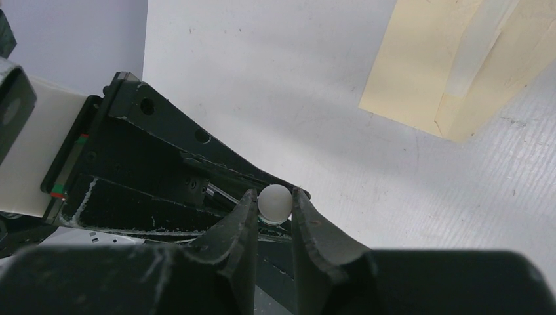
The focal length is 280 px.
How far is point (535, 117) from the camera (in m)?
0.277
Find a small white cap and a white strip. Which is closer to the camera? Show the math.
Small white cap: pixel (275, 201), depth ≈ 13.7 cm
White strip: pixel (493, 13), depth ≈ 28.3 cm
Comparison: 13.7 < 28.3
Closer to the camera: small white cap
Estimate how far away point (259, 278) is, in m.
0.530
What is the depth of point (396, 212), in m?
0.369
